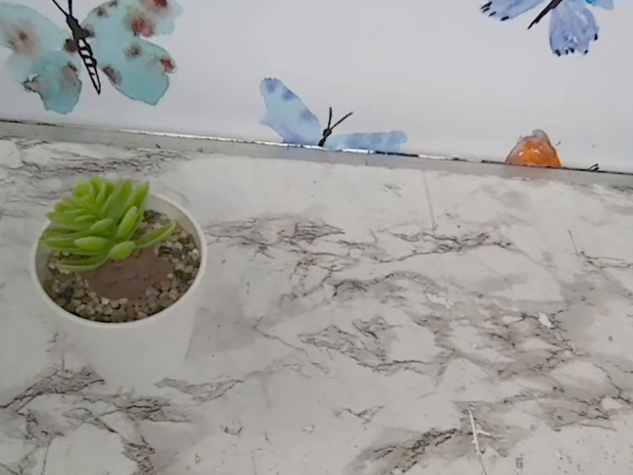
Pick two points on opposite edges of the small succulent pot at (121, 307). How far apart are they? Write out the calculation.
Physical size ≈ 9.0 cm
Edges: (30, 261), (199, 302)
Size in the image = √((199 - 30)² + (302 - 261)²) = 174 px
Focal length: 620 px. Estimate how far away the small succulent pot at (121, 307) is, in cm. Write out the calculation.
Depth = focal length × physical size / size in the image = 620 × 9.0 / 174 = 32.1 cm
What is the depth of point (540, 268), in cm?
50.1
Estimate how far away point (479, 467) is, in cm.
39.9
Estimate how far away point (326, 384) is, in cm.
41.2
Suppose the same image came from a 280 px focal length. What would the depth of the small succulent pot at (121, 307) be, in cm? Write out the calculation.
Depth = focal length × physical size / size in the image = 280 × 9.0 / 174 = 14.5 cm
